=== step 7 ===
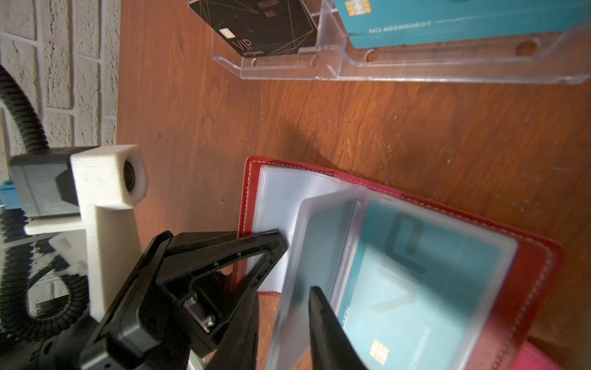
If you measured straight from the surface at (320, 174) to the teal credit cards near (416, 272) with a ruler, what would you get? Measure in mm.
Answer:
Close to 71 mm.
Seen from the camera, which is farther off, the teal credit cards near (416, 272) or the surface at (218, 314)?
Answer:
The surface at (218, 314), by depth.
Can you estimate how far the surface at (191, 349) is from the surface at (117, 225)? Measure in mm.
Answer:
Roughly 87 mm.
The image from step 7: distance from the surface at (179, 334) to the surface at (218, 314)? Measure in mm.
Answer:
roughly 24 mm
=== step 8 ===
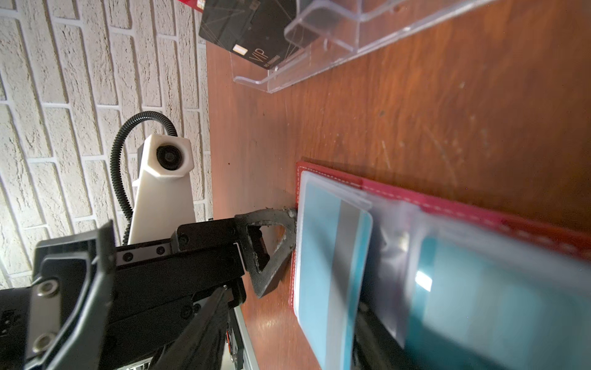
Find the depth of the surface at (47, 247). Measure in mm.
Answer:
Maybe 89 mm.
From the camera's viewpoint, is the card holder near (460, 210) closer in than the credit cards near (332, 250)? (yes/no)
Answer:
yes
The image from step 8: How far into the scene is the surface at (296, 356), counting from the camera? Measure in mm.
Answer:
It's 171 mm away.
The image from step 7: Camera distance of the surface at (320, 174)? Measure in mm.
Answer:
Approximately 139 mm.
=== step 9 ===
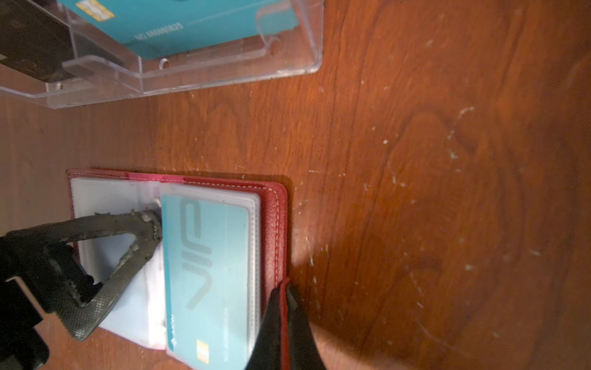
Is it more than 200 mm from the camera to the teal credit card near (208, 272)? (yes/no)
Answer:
no
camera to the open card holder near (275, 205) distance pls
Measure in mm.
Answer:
About 93 mm from the camera.
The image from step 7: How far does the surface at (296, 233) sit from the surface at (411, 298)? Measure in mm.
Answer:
Just about 71 mm.
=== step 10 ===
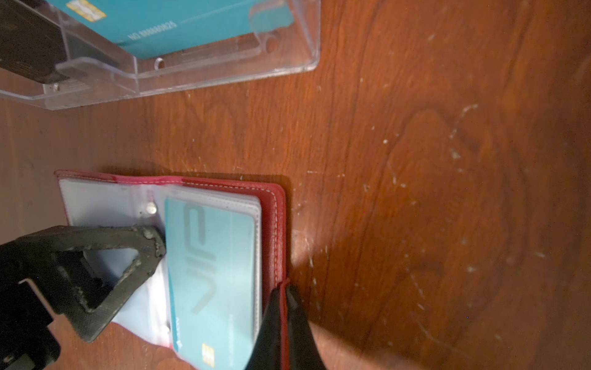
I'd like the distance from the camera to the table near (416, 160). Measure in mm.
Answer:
Approximately 75 mm.
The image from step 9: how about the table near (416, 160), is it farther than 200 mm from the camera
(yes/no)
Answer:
no
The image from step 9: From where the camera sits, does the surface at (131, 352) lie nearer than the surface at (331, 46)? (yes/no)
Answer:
no
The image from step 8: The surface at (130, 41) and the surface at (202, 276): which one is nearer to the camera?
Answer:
The surface at (202, 276).
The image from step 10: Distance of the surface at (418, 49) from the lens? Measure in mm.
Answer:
70 mm, roughly.
